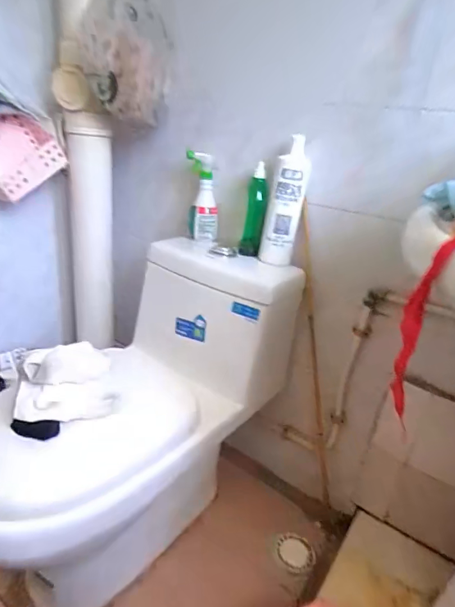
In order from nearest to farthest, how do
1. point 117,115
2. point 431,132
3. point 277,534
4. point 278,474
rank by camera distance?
1. point 431,132
2. point 117,115
3. point 277,534
4. point 278,474

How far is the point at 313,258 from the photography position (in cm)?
91.6

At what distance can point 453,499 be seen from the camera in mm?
848

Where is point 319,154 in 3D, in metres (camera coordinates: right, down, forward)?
(0.207, -0.336, 0.890)

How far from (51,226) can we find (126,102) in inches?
17.51

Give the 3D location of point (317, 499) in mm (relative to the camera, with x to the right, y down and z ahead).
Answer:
(241, 523, 1053)

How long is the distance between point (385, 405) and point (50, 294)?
3.344ft

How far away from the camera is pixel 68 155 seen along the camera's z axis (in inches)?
39.08

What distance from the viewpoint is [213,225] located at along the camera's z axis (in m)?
0.987

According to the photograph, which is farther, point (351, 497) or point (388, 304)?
point (351, 497)

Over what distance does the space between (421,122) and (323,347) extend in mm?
504

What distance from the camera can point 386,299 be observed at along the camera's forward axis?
820 mm

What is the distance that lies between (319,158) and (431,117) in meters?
0.233

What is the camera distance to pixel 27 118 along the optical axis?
943mm

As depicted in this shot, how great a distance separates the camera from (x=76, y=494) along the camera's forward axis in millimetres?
611

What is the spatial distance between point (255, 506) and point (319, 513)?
0.561 ft

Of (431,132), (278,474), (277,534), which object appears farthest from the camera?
(278,474)

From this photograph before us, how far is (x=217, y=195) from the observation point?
3.167ft

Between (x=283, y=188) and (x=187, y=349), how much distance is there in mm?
409

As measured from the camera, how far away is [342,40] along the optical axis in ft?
2.724

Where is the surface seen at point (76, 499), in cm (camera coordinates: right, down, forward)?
(-23.1, 30.0, 60.2)

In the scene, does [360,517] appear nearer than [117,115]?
No
